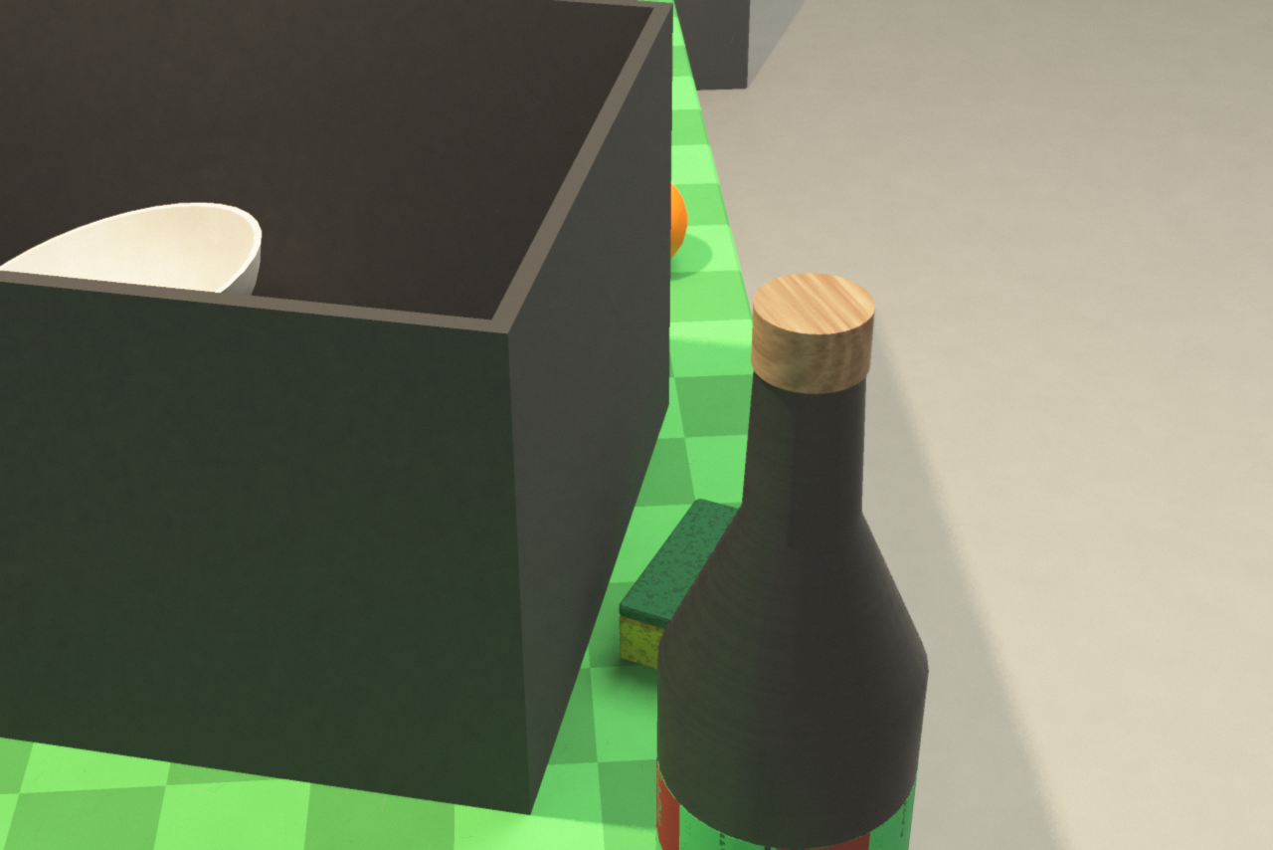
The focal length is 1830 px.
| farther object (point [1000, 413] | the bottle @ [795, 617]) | point [1000, 413] |
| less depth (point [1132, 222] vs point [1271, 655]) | point [1271, 655] |
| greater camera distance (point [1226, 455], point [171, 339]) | point [1226, 455] |
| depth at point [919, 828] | 1.65 m |
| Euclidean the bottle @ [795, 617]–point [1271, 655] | 1.50 m |
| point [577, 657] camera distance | 0.78 m |
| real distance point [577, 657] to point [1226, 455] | 1.53 m |
